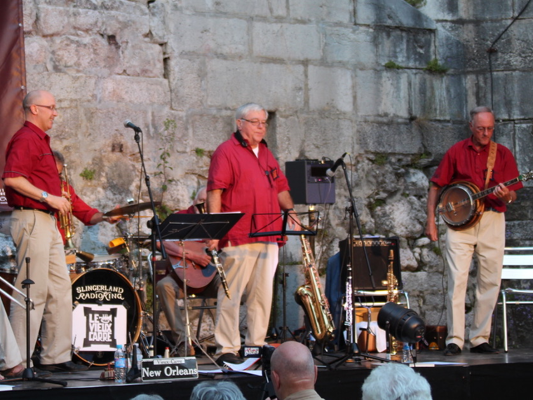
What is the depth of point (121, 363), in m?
12.266
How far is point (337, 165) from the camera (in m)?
14.516
